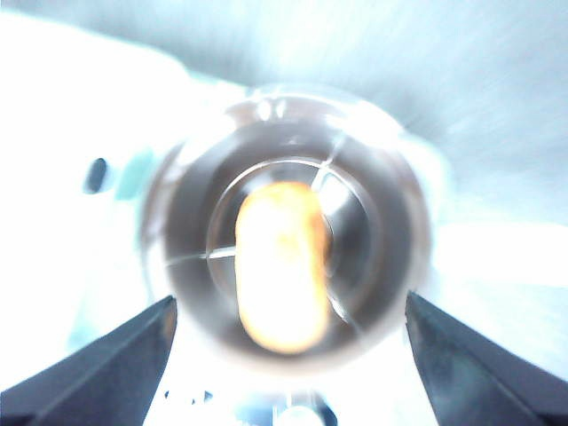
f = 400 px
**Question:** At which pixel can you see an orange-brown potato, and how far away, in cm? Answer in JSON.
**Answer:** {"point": [280, 264], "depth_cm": 22}

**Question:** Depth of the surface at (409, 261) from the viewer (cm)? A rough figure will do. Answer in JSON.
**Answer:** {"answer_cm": 23}

